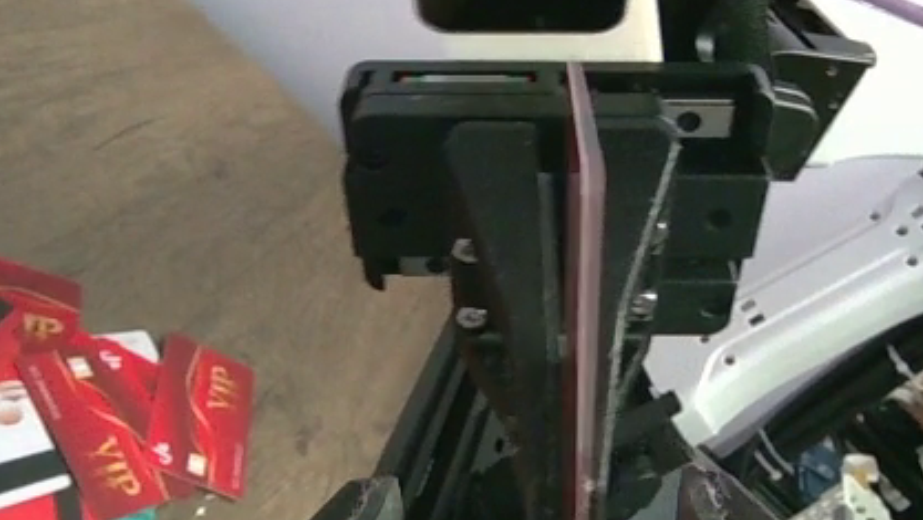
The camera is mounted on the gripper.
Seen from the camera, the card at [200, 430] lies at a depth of 17.0 inches.
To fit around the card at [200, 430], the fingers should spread 2.0 inches.
